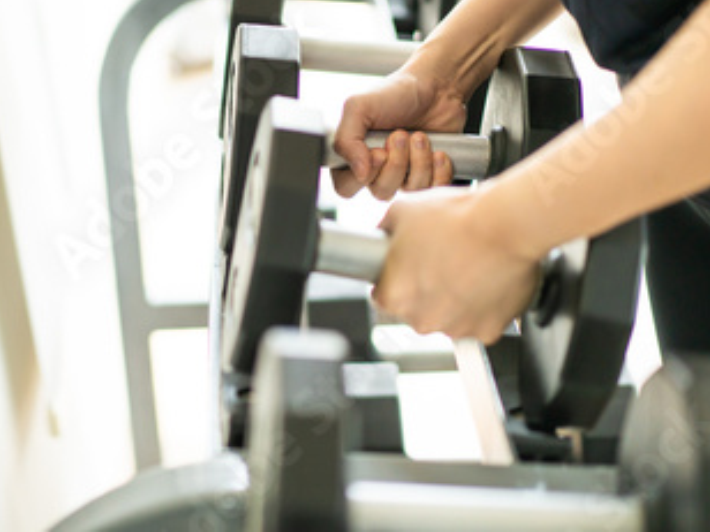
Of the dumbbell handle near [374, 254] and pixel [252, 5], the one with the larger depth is pixel [252, 5].
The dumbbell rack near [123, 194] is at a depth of 1493 millimetres.
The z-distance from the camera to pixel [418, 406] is 2019 millimetres.
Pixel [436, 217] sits 909 millimetres from the camera.
